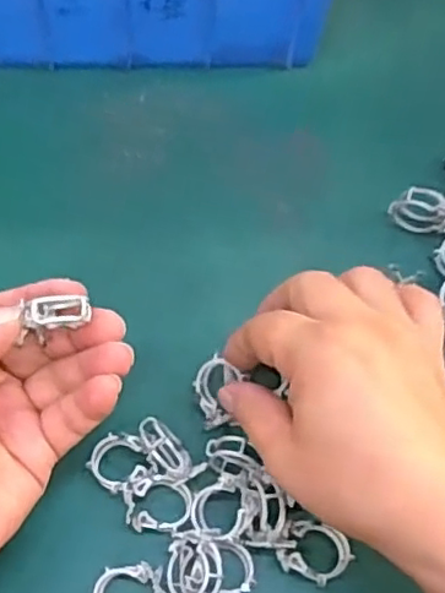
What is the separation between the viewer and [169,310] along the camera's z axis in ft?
1.177

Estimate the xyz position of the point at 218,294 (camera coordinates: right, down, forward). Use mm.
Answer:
(-3, 0, 365)

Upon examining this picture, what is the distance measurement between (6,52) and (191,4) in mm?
110

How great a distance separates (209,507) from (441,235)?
18.4 centimetres

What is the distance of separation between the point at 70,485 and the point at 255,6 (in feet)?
0.894

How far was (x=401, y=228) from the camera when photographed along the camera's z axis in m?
0.391

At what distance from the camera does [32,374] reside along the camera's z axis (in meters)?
0.278

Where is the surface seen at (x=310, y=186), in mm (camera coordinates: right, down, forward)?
(45, -57, 402)

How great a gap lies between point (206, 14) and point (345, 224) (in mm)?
138

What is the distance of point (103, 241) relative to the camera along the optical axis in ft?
1.234

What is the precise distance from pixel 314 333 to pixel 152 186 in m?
0.169

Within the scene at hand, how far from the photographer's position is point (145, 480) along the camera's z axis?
0.304 metres

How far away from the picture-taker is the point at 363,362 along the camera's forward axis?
0.251 metres

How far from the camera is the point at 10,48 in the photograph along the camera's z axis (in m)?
0.415

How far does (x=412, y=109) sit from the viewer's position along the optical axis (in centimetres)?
43.0

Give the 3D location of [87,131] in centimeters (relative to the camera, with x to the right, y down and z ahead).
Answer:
(-7.9, -9.4, 41.4)

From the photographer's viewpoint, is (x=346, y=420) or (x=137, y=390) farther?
(x=137, y=390)

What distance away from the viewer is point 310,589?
0.290 meters

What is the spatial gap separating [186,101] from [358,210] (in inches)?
4.68
